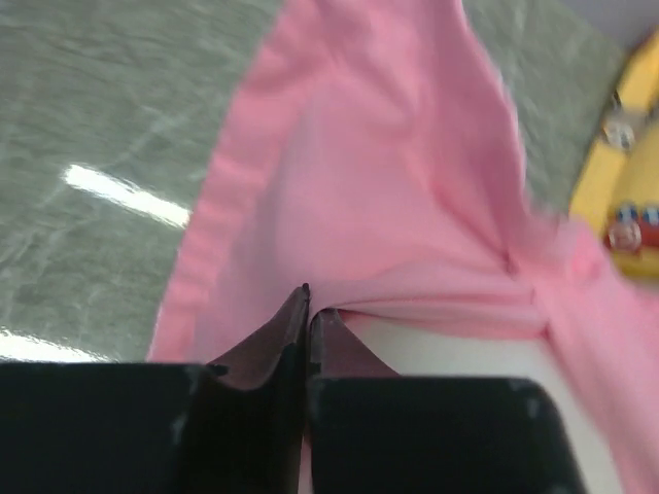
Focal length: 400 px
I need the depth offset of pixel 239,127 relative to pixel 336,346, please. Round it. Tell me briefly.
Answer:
9 inches farther.
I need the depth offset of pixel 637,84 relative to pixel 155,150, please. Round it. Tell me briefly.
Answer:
5 inches farther.
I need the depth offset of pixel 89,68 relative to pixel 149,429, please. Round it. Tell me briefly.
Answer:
10 inches farther.
